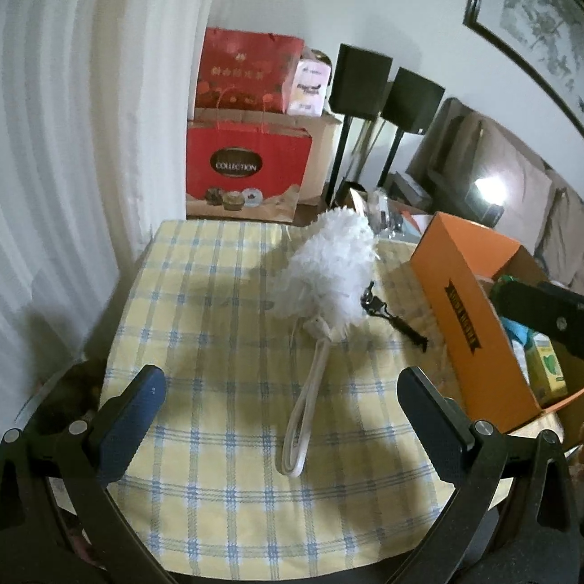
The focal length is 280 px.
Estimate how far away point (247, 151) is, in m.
0.554
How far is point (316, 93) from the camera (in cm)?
58.0
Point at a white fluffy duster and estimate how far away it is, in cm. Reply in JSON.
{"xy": [326, 276], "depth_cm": 25.9}
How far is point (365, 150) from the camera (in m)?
1.019
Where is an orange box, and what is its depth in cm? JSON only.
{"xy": [456, 250], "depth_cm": 28.2}
